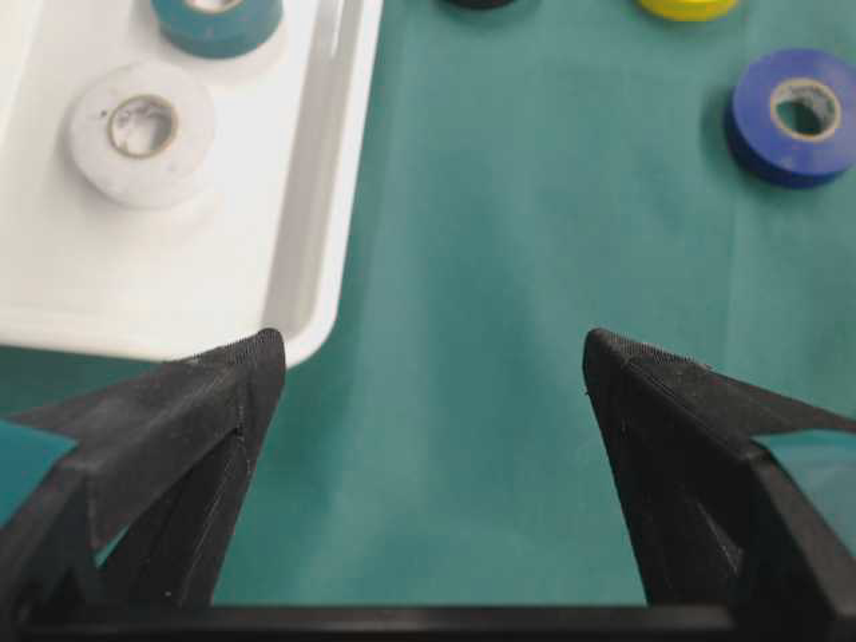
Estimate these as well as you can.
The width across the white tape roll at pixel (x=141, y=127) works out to 76 millimetres.
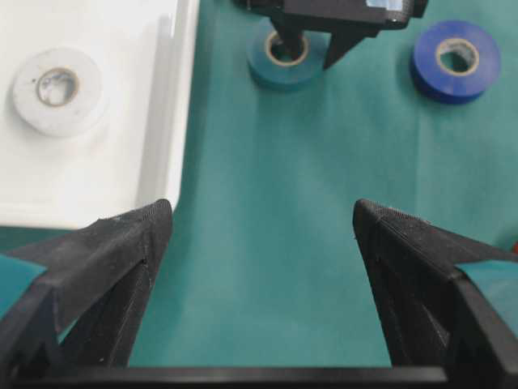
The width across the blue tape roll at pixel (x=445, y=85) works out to 78 millimetres.
